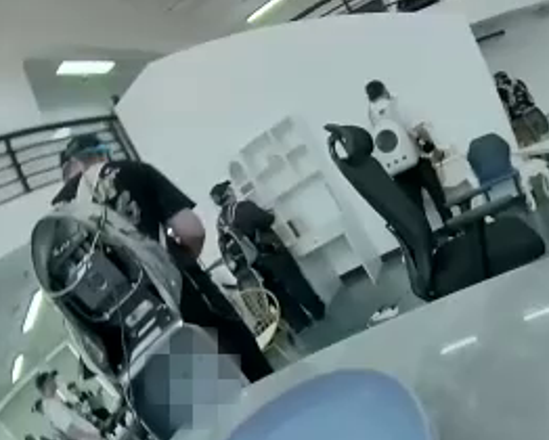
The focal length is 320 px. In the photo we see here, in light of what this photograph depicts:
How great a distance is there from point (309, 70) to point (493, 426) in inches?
147.72

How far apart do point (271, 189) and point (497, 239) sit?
2944mm

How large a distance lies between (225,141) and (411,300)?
9.093 feet

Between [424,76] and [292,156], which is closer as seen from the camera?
[424,76]

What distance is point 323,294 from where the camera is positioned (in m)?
3.536

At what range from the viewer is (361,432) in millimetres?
171

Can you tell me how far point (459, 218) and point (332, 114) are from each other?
2.726m

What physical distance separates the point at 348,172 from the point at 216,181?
3.064m

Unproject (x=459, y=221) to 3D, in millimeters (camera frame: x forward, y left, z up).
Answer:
(925, -571, 31)

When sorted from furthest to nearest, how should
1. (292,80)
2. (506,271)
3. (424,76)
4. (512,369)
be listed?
(292,80) → (424,76) → (506,271) → (512,369)

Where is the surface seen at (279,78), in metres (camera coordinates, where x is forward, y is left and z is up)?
(3.617, 0.024, 1.467)

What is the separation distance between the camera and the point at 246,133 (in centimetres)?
383.6

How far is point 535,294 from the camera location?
20.5 centimetres

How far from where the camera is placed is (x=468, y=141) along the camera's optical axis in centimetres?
293.2

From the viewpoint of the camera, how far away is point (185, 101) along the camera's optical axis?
4111 mm

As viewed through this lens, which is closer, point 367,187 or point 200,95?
point 367,187

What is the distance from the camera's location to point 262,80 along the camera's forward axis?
145.40 inches

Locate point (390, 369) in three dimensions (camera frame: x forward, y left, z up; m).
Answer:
(0.254, -0.098, -0.133)

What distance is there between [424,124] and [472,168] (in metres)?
0.677

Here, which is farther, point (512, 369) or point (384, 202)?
point (384, 202)

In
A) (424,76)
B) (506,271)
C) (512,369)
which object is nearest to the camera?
(512,369)

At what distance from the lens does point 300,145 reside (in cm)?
361.3

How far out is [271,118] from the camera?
12.136 ft
